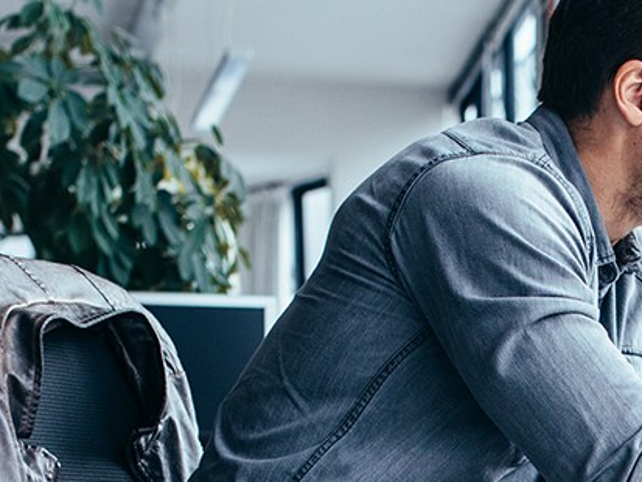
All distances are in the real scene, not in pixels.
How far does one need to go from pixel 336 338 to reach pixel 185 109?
6762 millimetres

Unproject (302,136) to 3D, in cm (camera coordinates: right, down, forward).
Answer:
(-7, -45, 821)

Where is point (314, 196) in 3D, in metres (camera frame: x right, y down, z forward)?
(-0.02, -0.21, 8.90)

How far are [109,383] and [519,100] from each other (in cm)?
502

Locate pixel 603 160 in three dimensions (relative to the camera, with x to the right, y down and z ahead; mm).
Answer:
(227, -65, 1516)

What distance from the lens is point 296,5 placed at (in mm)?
6721

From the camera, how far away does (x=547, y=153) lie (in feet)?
4.88

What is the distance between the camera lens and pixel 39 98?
12.6 feet

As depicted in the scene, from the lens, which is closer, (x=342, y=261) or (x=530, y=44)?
(x=342, y=261)

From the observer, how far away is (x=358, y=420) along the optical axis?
1.41 m

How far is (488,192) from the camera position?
1.33 meters

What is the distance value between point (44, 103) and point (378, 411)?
254cm

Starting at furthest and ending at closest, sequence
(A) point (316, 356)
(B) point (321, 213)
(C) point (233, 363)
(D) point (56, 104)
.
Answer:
(B) point (321, 213) > (D) point (56, 104) > (C) point (233, 363) > (A) point (316, 356)

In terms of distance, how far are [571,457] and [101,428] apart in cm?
52

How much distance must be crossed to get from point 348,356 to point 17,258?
1.14ft

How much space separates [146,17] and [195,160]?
226 centimetres

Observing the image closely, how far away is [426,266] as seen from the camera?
4.45 feet

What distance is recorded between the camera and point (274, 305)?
297 centimetres

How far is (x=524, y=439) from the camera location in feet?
4.23

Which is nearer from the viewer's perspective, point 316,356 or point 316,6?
point 316,356

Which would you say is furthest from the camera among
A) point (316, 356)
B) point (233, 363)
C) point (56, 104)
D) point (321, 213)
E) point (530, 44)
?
point (321, 213)

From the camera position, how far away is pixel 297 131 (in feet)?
26.9

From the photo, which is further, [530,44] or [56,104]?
[530,44]
